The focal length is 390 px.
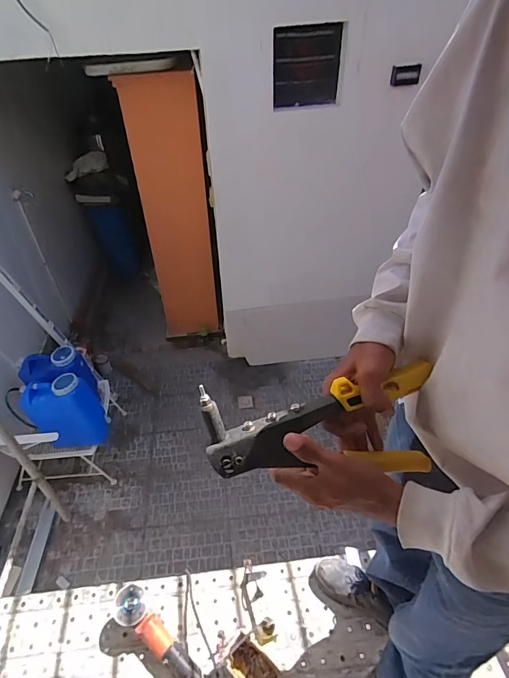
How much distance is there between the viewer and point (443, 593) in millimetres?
575

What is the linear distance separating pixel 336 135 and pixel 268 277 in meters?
0.91

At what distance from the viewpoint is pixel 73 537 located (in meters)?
1.99

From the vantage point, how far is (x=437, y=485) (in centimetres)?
45.7

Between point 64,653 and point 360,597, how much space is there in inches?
31.05

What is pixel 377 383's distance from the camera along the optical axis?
0.40m

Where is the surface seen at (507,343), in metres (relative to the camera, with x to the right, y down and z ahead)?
(0.165, 0.002, 0.266)

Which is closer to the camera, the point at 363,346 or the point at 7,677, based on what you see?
the point at 363,346

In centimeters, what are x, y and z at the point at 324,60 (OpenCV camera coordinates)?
(32.2, -130.5, 183.1)

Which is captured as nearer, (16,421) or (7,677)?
(7,677)

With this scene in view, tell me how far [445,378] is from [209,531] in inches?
78.21

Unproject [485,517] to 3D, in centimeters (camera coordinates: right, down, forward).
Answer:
(19.9, 15.4, 35.3)

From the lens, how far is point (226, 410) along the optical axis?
2.53 m

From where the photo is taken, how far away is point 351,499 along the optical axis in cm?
39.5

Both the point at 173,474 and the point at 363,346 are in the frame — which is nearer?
the point at 363,346

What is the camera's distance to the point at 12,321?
222.7cm

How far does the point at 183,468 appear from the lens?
2.30 m

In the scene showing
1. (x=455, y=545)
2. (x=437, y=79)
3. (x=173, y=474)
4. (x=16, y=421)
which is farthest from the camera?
(x=173, y=474)

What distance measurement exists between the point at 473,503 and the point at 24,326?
2534 mm

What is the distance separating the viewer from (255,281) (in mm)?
2552

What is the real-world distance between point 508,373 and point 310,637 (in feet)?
3.54

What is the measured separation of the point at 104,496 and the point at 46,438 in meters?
0.55

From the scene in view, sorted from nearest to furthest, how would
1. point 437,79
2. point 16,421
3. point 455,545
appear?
point 437,79 → point 455,545 → point 16,421
